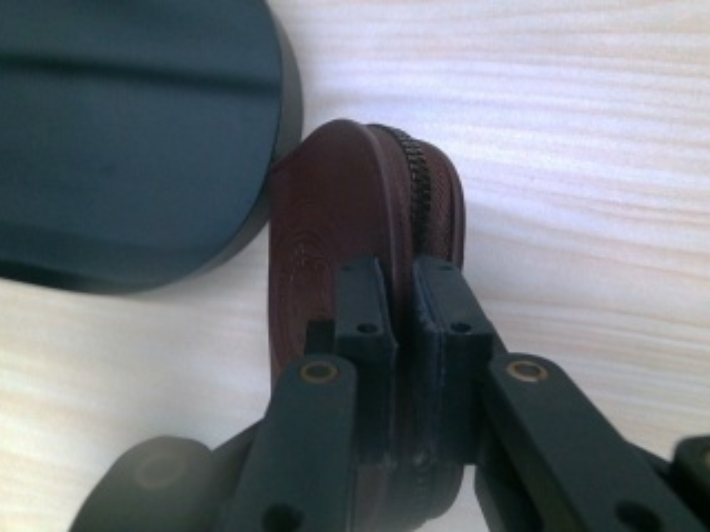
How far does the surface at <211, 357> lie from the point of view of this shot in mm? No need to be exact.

around 216 millimetres

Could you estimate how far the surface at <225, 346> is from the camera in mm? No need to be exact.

around 214 millimetres

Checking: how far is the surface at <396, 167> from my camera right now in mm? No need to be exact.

around 125 millimetres

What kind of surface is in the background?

A light wood-grain surface

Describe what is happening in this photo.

A black two-fingered gripper reaches in from the bottom and grips a dark brown zippered case or pouch. A dark object with a rounded end is at the upper left, and everything is seen against a pale wood-grain surface.

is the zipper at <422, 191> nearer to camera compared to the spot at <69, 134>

yes

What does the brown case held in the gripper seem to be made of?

It seems to be made of leather or a leather-like material.

